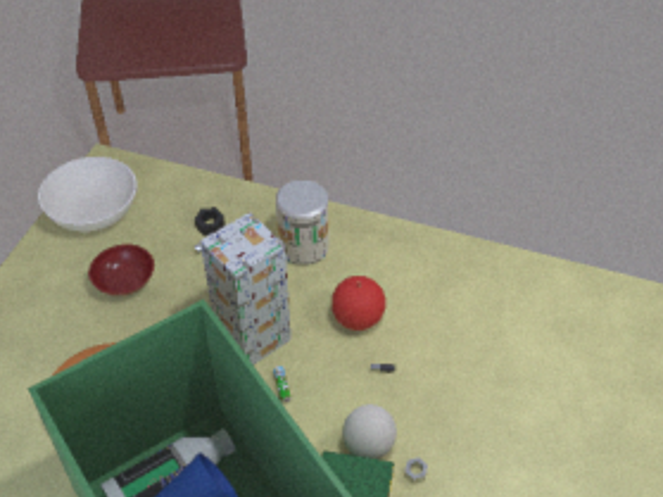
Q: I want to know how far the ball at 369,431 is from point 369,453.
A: About 2.7 centimetres
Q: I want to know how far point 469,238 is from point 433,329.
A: About 18.0 centimetres
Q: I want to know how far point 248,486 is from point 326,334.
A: About 24.1 centimetres
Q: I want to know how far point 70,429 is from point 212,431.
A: About 19.4 centimetres
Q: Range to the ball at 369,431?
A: About 109.9 centimetres
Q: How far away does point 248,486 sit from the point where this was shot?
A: About 112.2 centimetres
